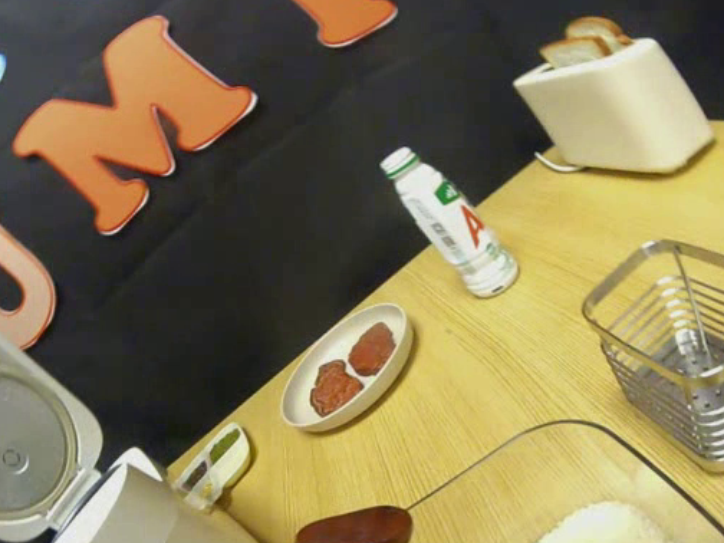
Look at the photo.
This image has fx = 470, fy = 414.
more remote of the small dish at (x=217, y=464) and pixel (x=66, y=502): The small dish at (x=217, y=464).
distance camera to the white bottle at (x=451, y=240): 17.8 inches.
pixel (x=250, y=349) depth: 31.0 inches.
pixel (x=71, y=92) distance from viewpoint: 23.6 inches.
